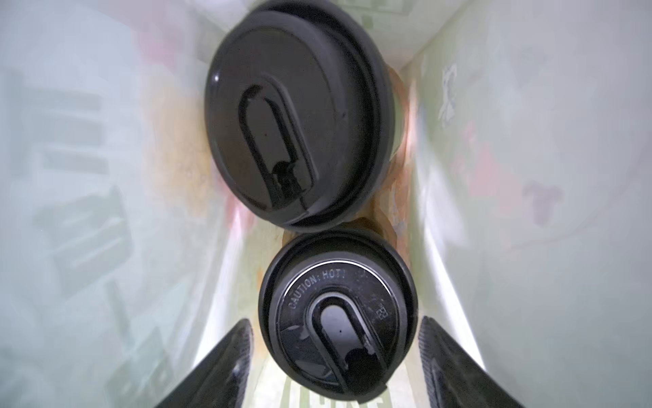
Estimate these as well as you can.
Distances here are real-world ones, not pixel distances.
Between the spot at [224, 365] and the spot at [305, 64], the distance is 91 mm.
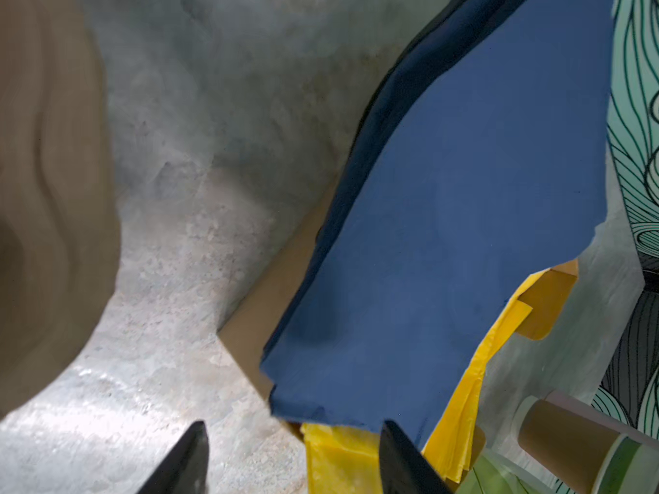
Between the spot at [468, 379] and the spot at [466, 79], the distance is 232 mm.
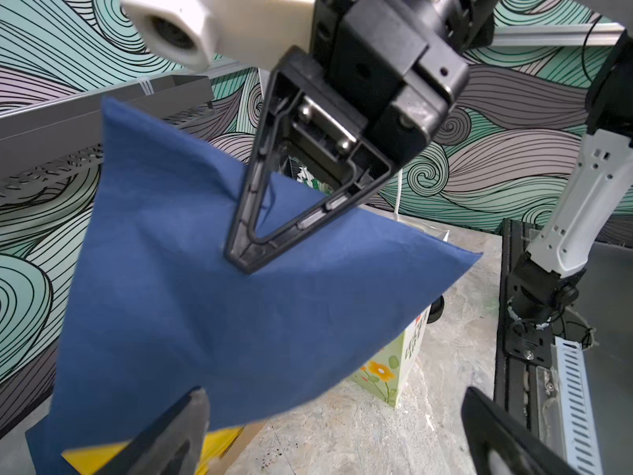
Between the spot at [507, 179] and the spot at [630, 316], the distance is 363 mm.
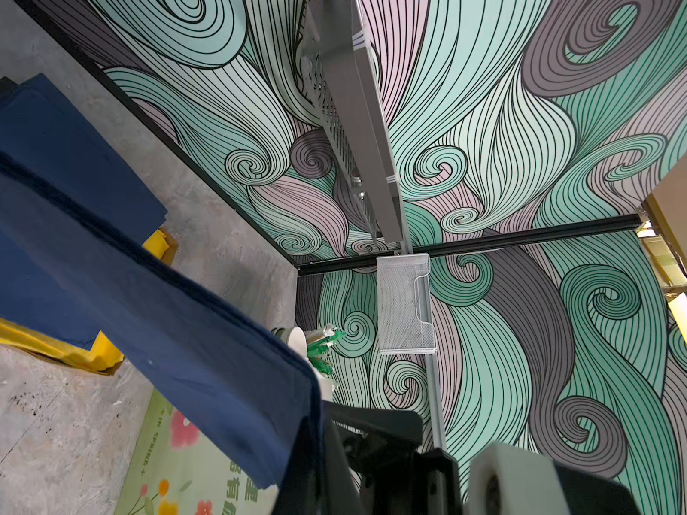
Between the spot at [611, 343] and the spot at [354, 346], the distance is 638 mm.
